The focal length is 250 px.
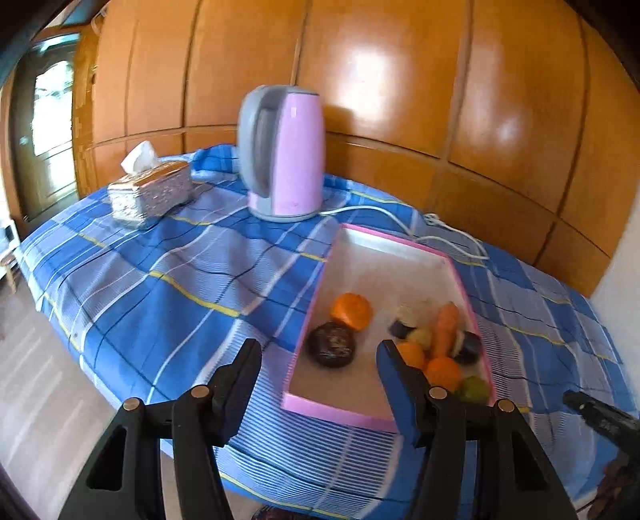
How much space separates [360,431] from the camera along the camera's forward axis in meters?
0.164

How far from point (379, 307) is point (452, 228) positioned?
0.384 m

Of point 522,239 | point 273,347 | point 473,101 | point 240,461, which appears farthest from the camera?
point 522,239

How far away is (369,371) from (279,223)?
12.25 inches

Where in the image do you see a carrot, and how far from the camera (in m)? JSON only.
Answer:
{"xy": [448, 328], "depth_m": 0.236}

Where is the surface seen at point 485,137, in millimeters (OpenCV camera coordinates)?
(396, -332, 406)

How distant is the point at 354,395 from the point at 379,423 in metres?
0.040

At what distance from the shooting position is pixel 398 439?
15.9 cm

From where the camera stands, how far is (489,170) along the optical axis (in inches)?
17.56

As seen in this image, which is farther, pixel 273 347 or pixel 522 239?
pixel 522 239

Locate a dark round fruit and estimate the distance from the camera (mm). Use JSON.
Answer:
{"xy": [332, 344], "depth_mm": 202}

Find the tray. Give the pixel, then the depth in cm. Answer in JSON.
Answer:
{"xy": [332, 412], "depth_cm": 15.2}

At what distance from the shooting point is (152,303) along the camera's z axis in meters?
0.237

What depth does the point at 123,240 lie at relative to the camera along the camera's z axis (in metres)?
0.343

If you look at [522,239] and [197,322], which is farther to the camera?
[522,239]

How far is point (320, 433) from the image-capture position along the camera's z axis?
0.527 ft

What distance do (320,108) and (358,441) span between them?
0.470 m

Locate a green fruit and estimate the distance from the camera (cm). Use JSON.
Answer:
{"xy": [476, 388], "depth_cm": 17.1}

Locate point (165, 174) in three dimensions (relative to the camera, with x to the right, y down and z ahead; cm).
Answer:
(-30.3, -20.8, 38.7)

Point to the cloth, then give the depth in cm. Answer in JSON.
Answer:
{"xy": [160, 288], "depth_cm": 25.6}

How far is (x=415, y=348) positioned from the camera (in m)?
0.204

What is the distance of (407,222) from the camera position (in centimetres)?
51.8

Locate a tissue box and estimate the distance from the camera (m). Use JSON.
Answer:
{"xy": [150, 192], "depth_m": 0.362}
